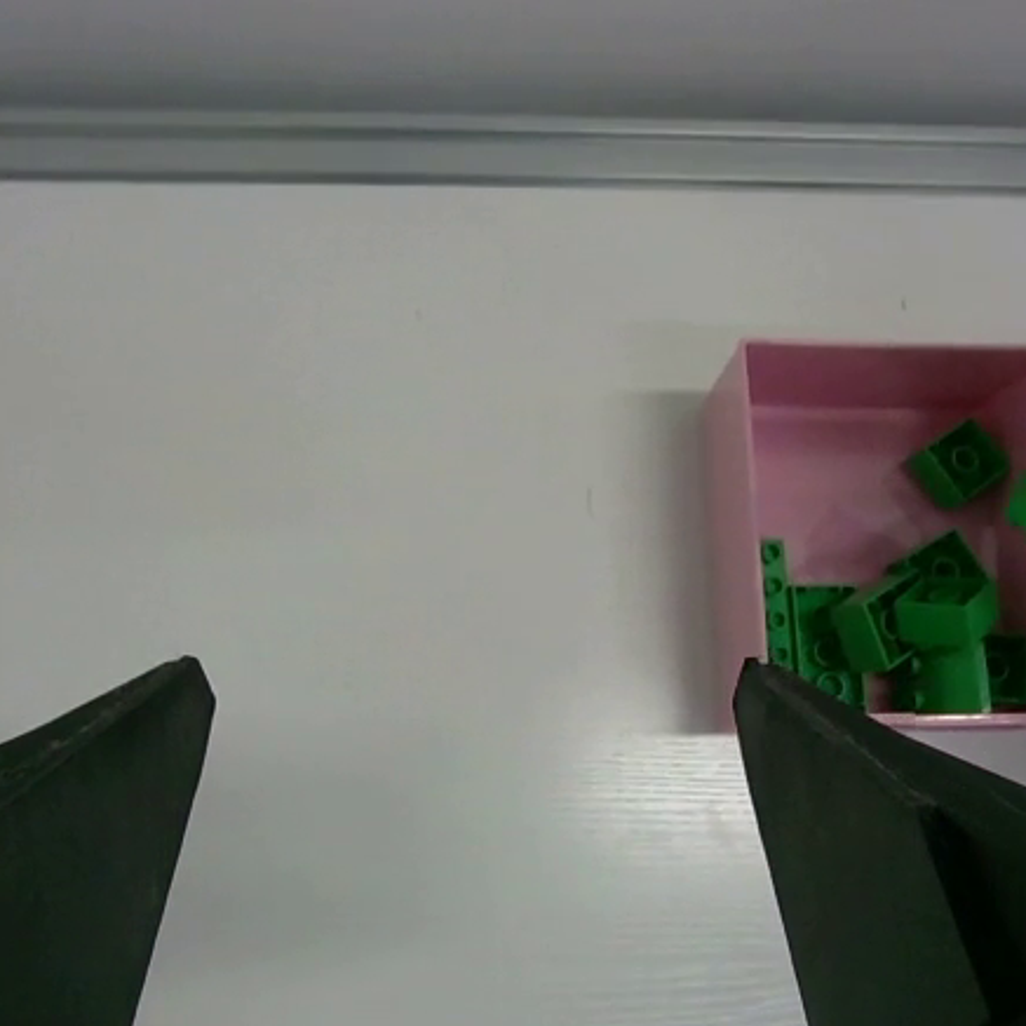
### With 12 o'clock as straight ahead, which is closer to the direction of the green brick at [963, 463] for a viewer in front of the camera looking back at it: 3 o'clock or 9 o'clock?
9 o'clock

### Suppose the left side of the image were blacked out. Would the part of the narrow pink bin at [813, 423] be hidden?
no

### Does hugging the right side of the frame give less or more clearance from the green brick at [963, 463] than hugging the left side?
less

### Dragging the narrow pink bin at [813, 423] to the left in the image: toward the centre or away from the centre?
toward the centre

